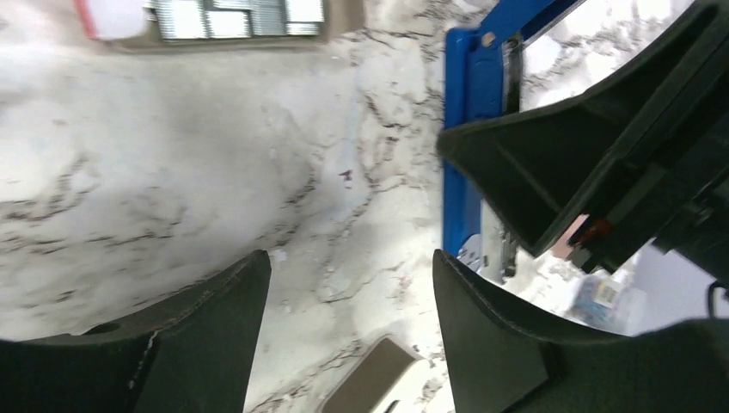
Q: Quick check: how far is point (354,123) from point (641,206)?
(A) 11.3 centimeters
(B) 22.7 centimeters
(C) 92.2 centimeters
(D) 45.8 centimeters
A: A
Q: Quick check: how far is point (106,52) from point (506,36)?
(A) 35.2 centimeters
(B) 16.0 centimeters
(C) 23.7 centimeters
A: B
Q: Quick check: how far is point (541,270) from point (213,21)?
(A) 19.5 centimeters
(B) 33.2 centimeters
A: B
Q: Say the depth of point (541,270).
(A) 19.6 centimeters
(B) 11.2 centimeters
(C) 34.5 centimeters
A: C
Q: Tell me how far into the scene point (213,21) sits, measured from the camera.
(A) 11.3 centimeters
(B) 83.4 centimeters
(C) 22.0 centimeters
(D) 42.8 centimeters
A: A
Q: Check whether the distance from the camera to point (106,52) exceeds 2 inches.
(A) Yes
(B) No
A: A
